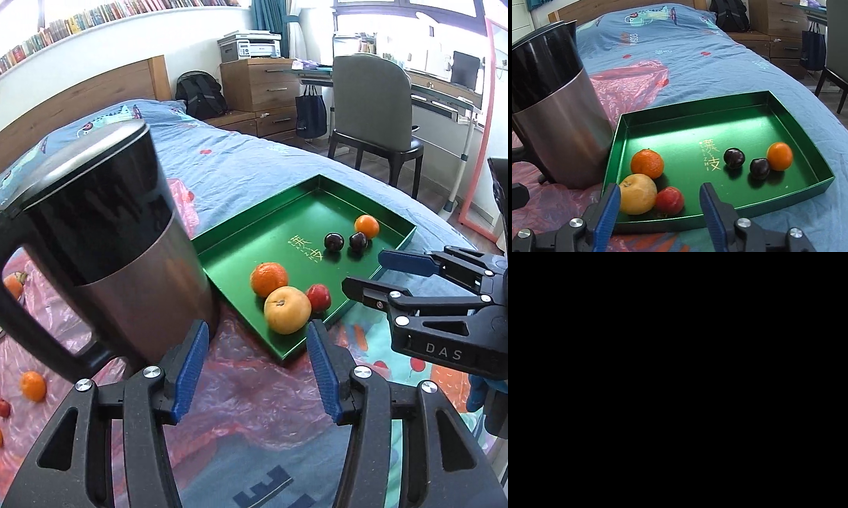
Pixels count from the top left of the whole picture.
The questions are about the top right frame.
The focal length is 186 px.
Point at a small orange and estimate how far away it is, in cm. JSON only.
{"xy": [780, 155], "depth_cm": 20.2}
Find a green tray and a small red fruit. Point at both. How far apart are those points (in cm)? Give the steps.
Green tray: pixel (683, 129), depth ≈ 32.8 cm
Small red fruit: pixel (670, 200), depth ≈ 19.9 cm
Difference in the image plane ≈ 9.1 cm
Depth difference = 32.8 - 19.9 = 12.9 cm
Total distance = √(difference in the image plane² + depth difference²) = √(9.1² + 12.9²) = 15.8 cm
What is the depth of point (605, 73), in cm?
60.3
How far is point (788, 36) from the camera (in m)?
1.165
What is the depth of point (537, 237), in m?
0.066
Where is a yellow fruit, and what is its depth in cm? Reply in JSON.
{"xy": [637, 192], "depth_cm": 19.9}
